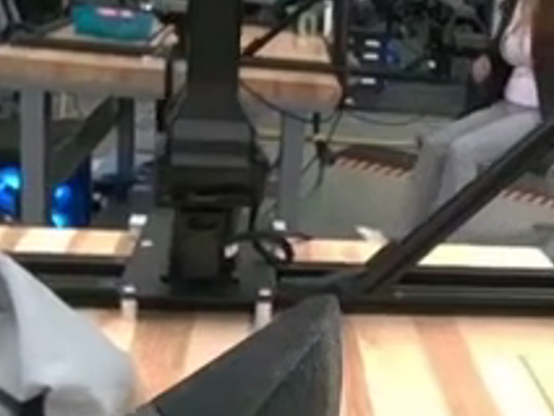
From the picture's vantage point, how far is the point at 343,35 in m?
2.176

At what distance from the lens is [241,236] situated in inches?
29.18

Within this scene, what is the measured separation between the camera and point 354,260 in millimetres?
812

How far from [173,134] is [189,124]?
0.014 meters

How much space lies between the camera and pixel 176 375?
0.630 metres

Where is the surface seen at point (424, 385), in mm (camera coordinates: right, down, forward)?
(111, 133, 628)

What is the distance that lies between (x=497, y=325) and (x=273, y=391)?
0.691 meters

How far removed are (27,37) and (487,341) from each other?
70.09 inches

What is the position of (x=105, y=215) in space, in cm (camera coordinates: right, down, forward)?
(-56.0, 2.4, 302.5)

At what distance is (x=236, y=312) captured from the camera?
0.729 m

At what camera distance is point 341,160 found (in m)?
3.692

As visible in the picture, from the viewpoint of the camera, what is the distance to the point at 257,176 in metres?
0.695

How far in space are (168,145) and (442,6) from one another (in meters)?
1.470

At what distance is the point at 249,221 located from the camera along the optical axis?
74.5 centimetres

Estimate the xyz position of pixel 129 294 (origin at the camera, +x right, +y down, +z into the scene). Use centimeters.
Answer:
(-11.5, 6.9, 72.2)

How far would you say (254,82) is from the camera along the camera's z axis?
1.982 meters
